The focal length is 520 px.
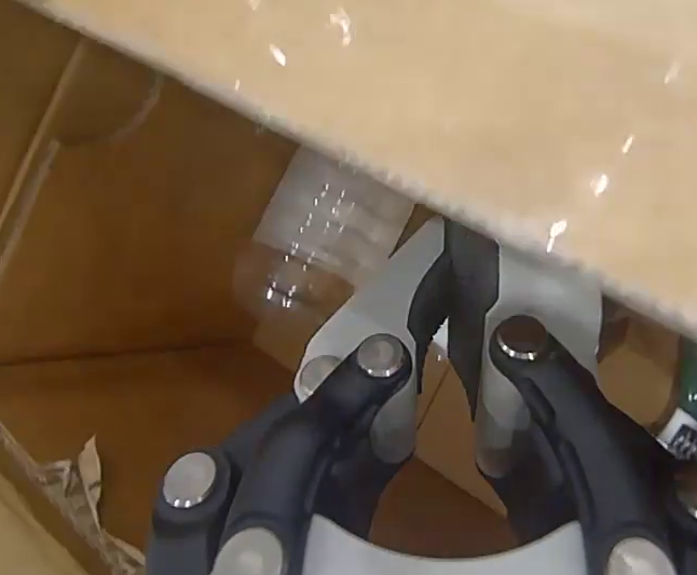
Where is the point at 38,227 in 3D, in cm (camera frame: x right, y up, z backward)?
(-11.0, 2.2, -20.5)

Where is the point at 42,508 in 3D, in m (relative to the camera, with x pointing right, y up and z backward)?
(-0.088, -0.064, -0.175)

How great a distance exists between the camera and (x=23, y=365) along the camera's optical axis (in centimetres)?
23.2

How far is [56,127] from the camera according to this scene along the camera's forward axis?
19.0 centimetres

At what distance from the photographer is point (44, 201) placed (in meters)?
0.202

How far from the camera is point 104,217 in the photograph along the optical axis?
0.722 feet

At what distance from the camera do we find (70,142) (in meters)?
0.196

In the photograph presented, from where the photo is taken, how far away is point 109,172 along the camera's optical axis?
0.692 ft

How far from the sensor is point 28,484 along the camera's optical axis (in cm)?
18.2

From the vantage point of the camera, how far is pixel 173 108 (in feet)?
0.698
